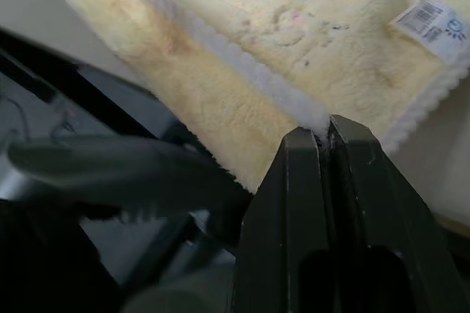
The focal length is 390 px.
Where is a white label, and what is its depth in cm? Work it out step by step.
Pixel: (433, 26)
Endpoints: (410, 8), (465, 47)
Apparent size = sqrt((465 - 410)**2 + (47 - 8)**2) = 67 px
Physical size ~ 2.6 cm
Distance from the camera = focal length * physical size / apparent size = 390 * 2.6 / 67 = 15.1 cm
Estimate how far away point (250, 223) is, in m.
0.064
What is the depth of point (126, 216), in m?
0.493
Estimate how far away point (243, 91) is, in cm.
12.6
